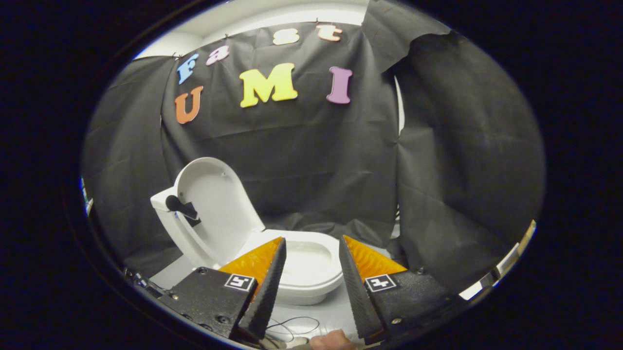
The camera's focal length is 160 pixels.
* **depth at the spot at pixel (258, 113):** 91.5 centimetres
* **estimated depth of the spot at pixel (289, 221):** 122.8 centimetres
* **d_depth(the spot at pixel (313, 171), the spot at pixel (281, 102)):** 20.2 centimetres
* **camera range to the spot at pixel (351, 161):** 103.9 centimetres
* **farther item, the spot at pixel (190, 199) vs the spot at pixel (378, 96):** the spot at pixel (378, 96)
* **the spot at pixel (281, 102) ↔ the spot at pixel (313, 171) distance:** 58.6 centimetres
